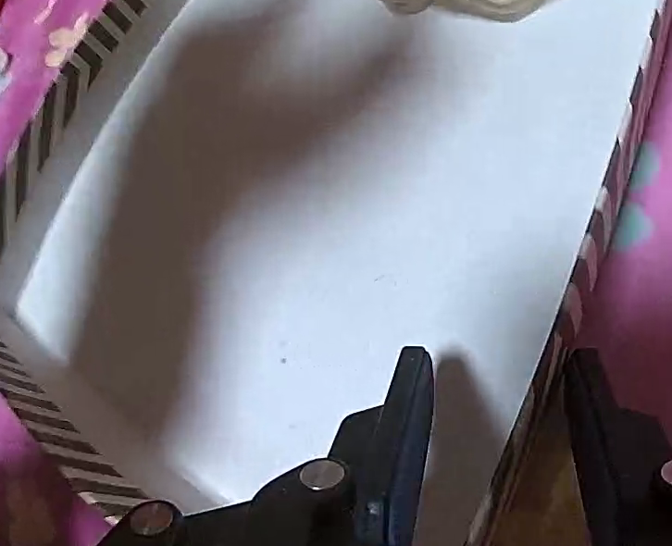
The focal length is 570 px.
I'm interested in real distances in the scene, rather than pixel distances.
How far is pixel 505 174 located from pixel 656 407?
7.4 cm

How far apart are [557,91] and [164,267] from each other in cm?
14.2

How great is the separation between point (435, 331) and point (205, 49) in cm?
16.4

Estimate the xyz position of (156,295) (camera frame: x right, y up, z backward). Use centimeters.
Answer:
(-6.3, -0.9, -19.3)

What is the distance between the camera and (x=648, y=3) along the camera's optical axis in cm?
14.6

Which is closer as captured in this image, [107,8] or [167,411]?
[167,411]

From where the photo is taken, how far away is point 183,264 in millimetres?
192

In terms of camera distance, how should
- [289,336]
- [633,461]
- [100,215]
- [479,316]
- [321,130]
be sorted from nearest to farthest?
1. [633,461]
2. [479,316]
3. [289,336]
4. [321,130]
5. [100,215]

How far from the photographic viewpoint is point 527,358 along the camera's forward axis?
13.2cm

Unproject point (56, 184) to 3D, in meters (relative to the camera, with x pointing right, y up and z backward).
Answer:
(-0.130, 0.036, -0.238)

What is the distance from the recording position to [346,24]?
198 mm

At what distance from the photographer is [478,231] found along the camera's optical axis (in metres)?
0.148

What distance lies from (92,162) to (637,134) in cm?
22.0

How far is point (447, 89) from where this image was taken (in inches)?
6.60

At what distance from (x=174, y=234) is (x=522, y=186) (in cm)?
12.1

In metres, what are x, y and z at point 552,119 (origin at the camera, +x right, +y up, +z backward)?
(0.060, 0.043, -0.148)

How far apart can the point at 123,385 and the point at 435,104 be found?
14.0 cm

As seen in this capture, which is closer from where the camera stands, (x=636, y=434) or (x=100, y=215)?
(x=636, y=434)

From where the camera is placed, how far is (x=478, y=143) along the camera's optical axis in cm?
15.6

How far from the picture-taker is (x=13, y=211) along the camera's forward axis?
0.226 metres

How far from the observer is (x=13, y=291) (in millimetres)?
234

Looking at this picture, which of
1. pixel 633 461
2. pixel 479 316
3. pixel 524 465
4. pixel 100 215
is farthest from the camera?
pixel 100 215
